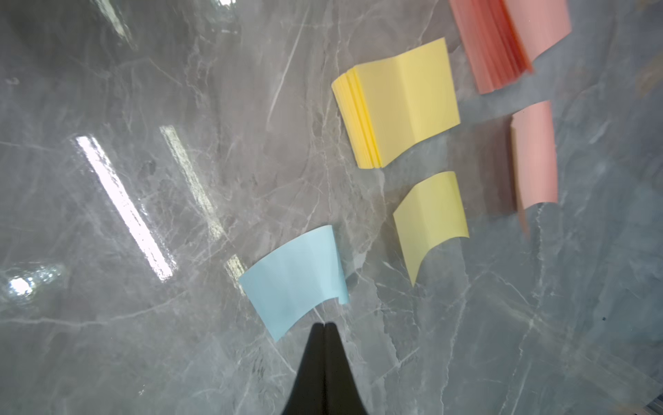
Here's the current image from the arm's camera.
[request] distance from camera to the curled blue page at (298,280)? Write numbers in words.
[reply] Sixteen centimetres
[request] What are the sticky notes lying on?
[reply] A grey marble-look surface
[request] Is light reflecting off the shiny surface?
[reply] Yes, in bright streaks
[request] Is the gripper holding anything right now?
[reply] No, nothing visible
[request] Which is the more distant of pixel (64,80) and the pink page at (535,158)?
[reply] The pink page at (535,158)
